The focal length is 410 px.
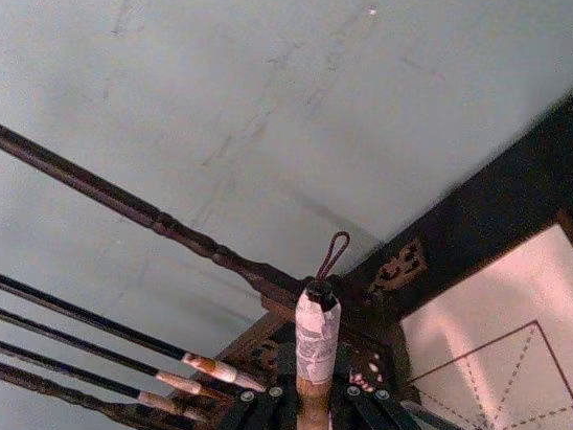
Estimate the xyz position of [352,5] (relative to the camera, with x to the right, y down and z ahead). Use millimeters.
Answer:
(44, -138, 272)

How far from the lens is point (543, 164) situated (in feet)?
0.95

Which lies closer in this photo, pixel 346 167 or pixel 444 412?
pixel 444 412

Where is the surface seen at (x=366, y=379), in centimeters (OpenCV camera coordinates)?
(5.2, 10.6, 26.3)

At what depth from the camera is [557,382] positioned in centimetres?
21.2

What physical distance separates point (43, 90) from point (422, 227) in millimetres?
333

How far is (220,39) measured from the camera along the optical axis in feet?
0.95

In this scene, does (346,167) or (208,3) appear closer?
(208,3)

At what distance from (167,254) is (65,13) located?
0.24 m

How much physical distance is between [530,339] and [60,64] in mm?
366

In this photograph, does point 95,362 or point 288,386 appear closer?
point 288,386

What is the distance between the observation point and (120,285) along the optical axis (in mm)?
475

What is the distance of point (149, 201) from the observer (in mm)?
389

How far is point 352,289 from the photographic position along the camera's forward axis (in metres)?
0.32

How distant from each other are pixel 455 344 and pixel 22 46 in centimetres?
37.0

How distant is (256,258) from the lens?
436mm

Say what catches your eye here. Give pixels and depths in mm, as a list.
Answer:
- brush (316, 337): 137 mm

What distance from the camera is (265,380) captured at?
0.34 metres
